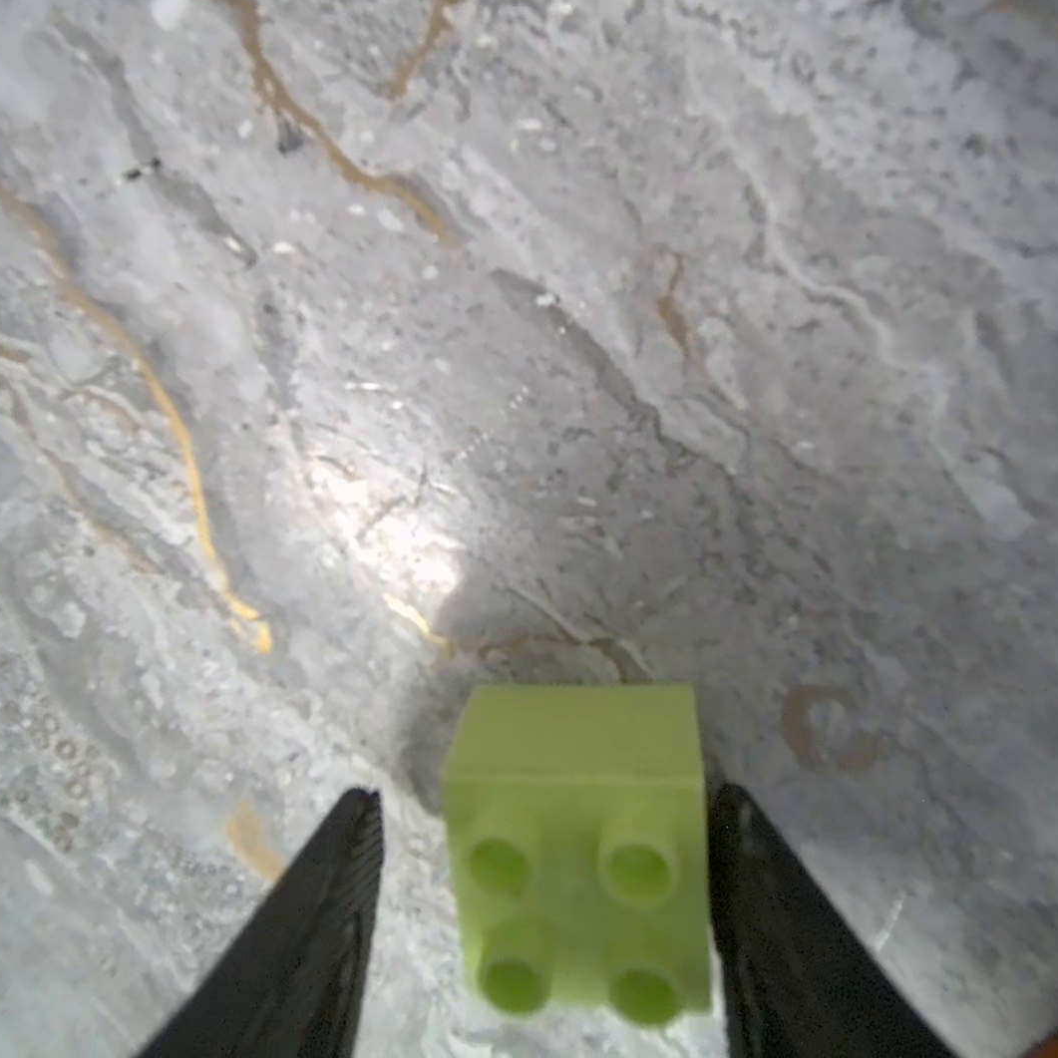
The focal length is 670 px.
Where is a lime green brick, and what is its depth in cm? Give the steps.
Position in the image: (572, 769)
Edges: (451, 859), (705, 851)
Size in pixels = √((705 − 451)² + (859 − 851)²) = 254 px
True size ≈ 3.0 cm
Distance from the camera = focal length × true size / size in pixels = 670 × 3.0 / 254 = 7.9 cm
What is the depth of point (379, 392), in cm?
8.9
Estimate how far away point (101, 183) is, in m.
0.088
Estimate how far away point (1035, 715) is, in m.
0.086
